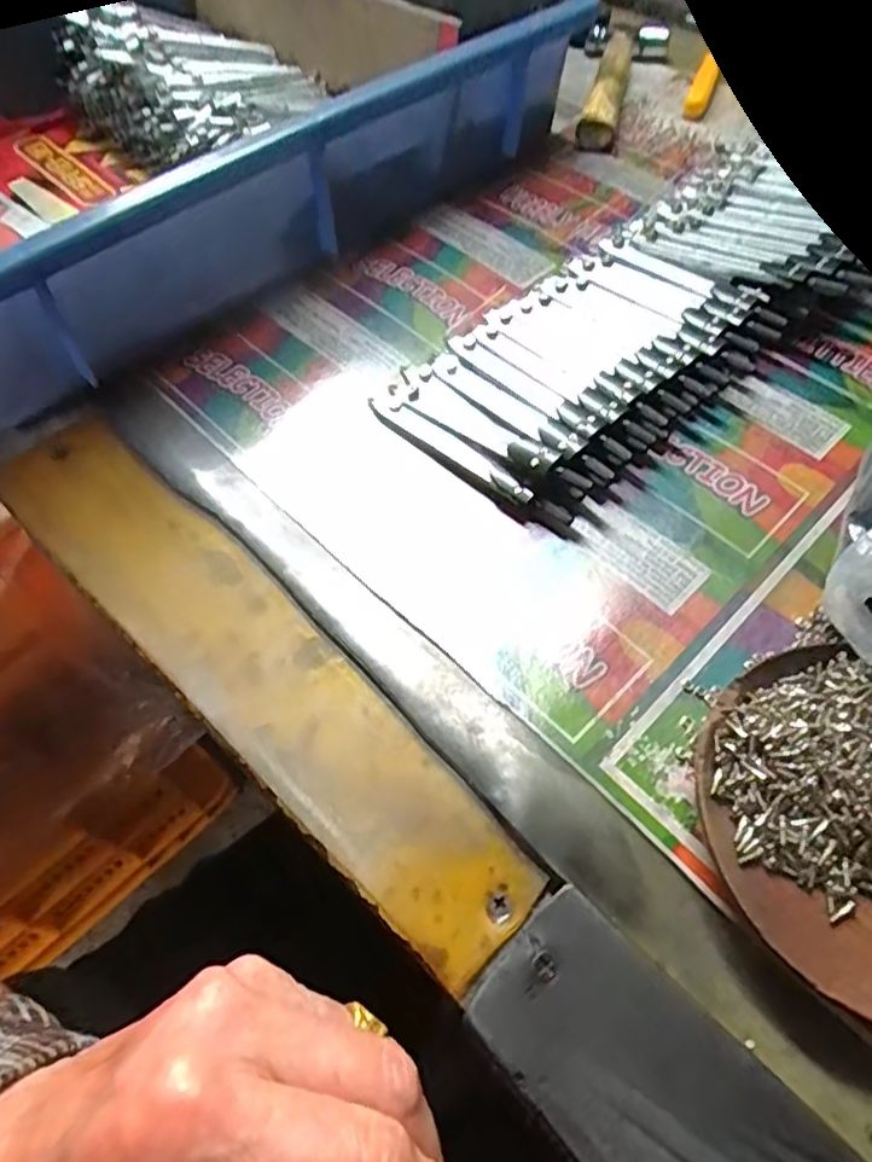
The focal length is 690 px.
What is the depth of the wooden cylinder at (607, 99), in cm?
47.6
